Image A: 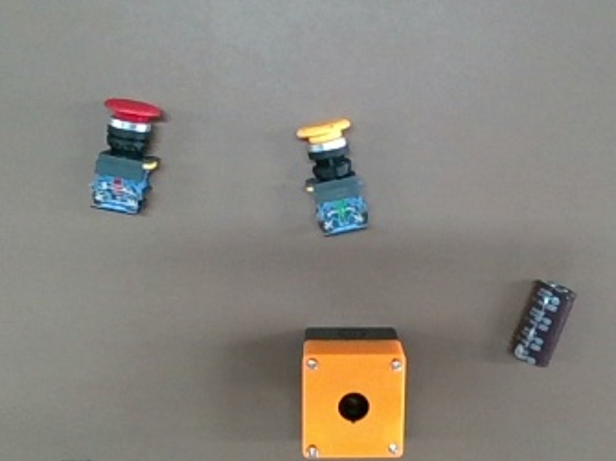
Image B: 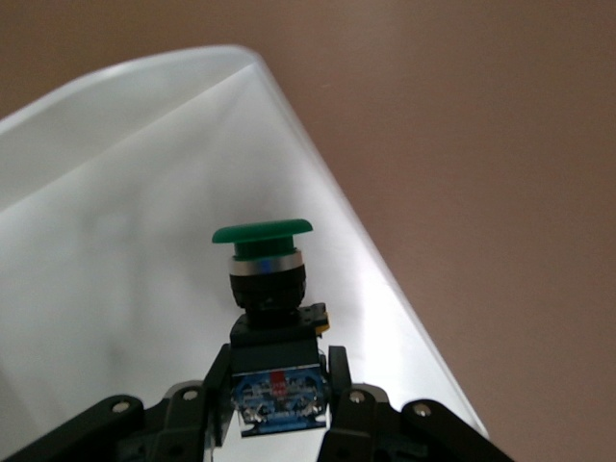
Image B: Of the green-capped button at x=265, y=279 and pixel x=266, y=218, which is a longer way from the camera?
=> Pixel x=266, y=218
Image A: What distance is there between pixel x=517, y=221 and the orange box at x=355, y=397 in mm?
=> About 182 millimetres
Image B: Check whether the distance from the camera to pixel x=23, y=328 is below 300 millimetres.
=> Yes
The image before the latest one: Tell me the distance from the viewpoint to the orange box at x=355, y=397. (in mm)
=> About 516 millimetres
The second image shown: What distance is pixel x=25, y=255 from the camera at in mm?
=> About 208 millimetres
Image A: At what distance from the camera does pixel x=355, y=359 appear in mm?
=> About 499 millimetres
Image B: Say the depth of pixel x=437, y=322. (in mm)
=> About 216 millimetres
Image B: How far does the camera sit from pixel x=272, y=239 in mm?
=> About 138 millimetres
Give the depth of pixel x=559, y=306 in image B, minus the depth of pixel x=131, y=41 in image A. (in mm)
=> -299 millimetres
